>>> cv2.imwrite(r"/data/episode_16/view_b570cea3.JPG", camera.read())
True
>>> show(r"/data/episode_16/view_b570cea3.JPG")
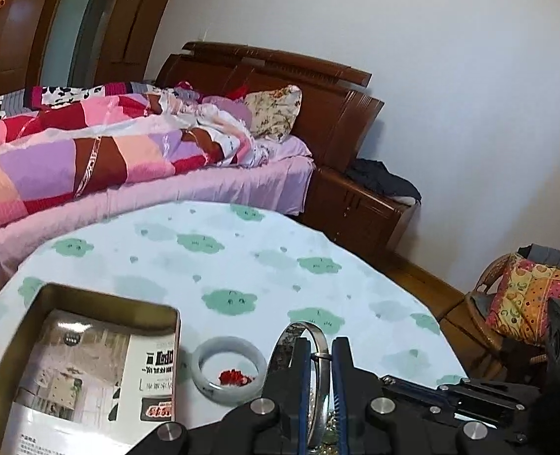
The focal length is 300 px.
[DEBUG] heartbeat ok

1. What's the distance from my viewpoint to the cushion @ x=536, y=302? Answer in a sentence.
From the viewpoint of this photo, the cushion @ x=536, y=302 is 0.8m away.
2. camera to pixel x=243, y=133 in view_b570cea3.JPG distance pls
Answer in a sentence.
The distance between the lens and pixel x=243, y=133 in view_b570cea3.JPG is 1.3m.
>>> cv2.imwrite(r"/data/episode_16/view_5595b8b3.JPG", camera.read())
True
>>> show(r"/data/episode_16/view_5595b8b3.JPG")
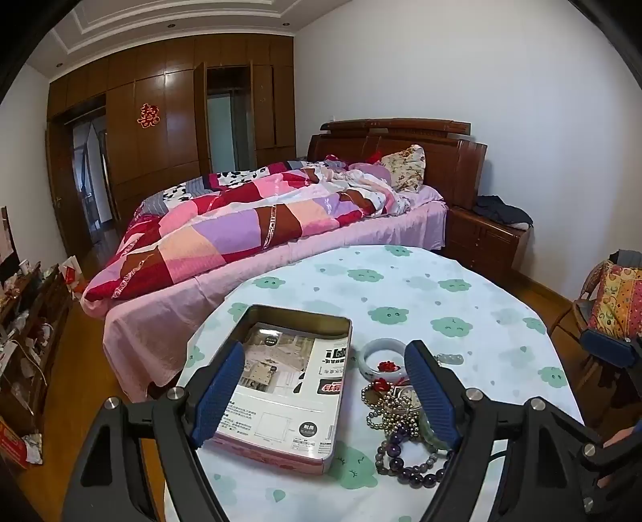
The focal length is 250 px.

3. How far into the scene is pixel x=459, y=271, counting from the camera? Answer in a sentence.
The distance between the camera and pixel x=459, y=271 comes out to 0.5m.
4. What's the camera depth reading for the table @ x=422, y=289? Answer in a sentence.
From the viewpoint of this photo, the table @ x=422, y=289 is 0.4m away.
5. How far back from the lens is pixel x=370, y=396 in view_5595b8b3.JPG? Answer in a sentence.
Pixel x=370, y=396 in view_5595b8b3.JPG has a depth from the camera of 0.3m.
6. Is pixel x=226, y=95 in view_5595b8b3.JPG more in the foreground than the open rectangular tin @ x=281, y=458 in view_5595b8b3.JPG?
No
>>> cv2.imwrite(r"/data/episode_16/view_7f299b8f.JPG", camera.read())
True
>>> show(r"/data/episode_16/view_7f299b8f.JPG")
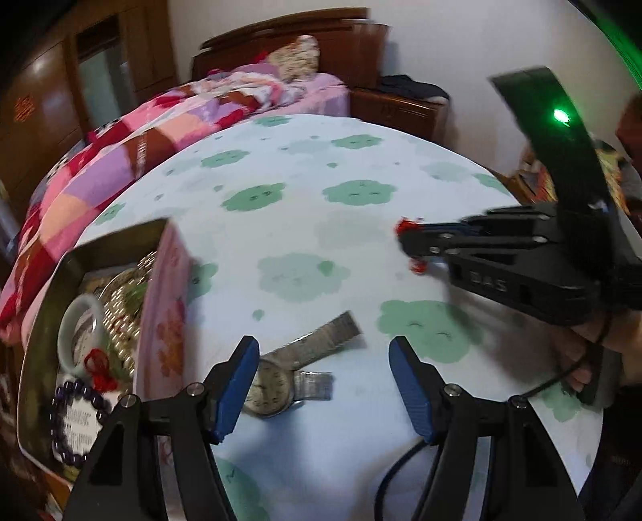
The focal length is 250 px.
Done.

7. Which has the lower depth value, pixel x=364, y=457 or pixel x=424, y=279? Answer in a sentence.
Between pixel x=364, y=457 and pixel x=424, y=279, the one more in the foreground is pixel x=364, y=457.
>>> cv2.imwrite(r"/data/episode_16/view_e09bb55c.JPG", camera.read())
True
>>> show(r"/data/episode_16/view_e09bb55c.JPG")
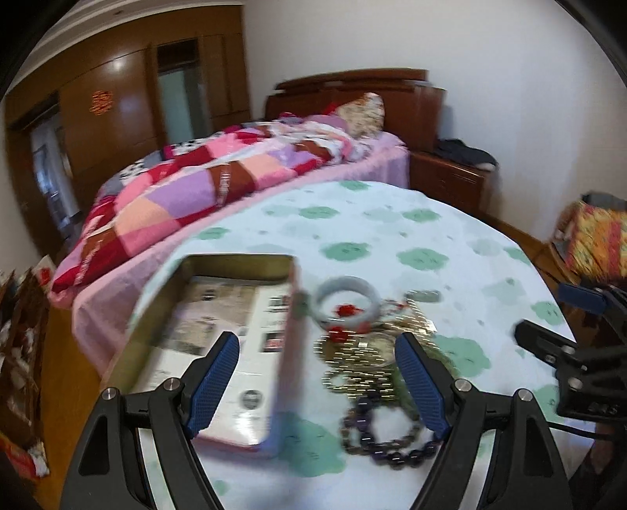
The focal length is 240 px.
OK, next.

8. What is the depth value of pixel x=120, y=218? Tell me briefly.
From the viewpoint of this photo, pixel x=120, y=218 is 0.7m away.
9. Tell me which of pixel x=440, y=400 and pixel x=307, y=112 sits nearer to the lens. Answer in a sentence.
Looking at pixel x=440, y=400 and pixel x=307, y=112, what sits nearer the lens is pixel x=440, y=400.
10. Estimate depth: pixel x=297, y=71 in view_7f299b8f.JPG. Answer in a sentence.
The distance between the lens and pixel x=297, y=71 in view_7f299b8f.JPG is 1.1m.
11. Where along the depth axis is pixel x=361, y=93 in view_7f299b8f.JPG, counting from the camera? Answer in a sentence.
Relative to the camera, pixel x=361, y=93 in view_7f299b8f.JPG sits at a depth of 1.1m.
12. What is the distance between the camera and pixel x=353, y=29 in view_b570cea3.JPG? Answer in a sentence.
The range from the camera to pixel x=353, y=29 in view_b570cea3.JPG is 1.7m.
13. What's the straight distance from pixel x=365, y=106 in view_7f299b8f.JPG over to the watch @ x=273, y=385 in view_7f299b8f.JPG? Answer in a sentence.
distance from pixel x=365, y=106 in view_7f299b8f.JPG to the watch @ x=273, y=385 in view_7f299b8f.JPG is roughly 1.5m
